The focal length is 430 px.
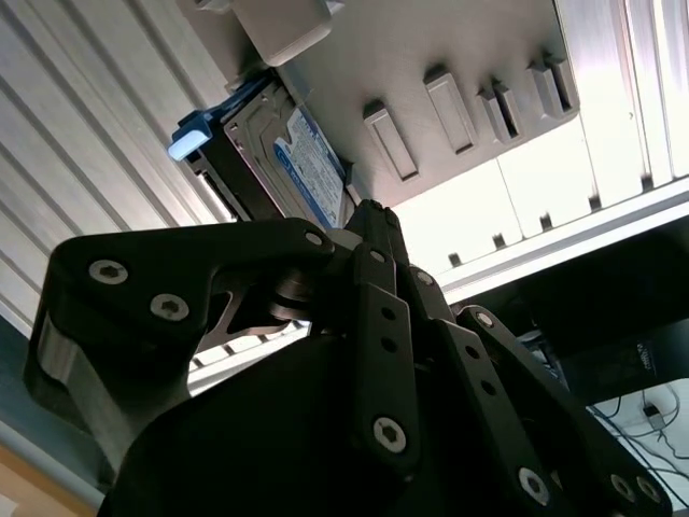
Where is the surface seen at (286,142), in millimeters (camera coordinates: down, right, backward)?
(-58, -29, -217)

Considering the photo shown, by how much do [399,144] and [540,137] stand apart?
106mm

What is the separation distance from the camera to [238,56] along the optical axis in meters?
0.28

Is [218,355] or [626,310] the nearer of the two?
[218,355]

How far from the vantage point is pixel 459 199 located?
33.9 cm

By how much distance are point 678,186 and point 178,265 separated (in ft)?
1.27

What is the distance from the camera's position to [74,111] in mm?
309

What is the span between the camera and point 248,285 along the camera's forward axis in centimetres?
10.3

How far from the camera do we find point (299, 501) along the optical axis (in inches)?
2.33

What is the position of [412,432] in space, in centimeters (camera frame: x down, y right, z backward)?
(2.8, 1.1, -6.7)

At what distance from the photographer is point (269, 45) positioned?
0.511 feet

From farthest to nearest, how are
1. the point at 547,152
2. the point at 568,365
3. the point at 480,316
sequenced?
1. the point at 568,365
2. the point at 547,152
3. the point at 480,316

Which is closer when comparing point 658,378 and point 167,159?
point 167,159

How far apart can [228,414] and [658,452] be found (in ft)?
6.65

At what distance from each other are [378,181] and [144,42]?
0.615 ft

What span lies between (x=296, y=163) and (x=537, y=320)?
1196 millimetres

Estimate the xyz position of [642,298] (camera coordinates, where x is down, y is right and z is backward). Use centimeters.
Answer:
(11.3, 78.0, -110.1)

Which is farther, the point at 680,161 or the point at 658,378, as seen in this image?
the point at 658,378

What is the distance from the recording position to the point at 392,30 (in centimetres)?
27.2

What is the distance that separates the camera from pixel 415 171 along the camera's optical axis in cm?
31.4

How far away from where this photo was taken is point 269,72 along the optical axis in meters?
0.25

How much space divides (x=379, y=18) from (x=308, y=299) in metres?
0.23

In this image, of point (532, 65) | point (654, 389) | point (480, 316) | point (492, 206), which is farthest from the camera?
point (654, 389)
